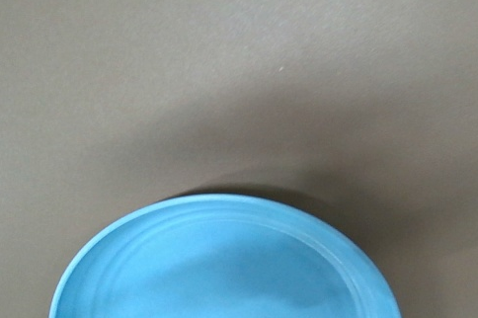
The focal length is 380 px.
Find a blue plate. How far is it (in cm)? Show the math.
Location: (187, 268)
Endpoints: (52, 302), (387, 287)
Apparent size = sqrt((387 - 52)**2 + (302 - 287)**2) = 335 px
Actual size ~ 17.7 cm
Depth = focal length * actual size / apparent size = 380 * 17.7 / 335 = 20.1 cm
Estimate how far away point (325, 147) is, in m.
0.200
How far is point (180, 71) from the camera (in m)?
0.189
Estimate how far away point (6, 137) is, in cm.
20.0
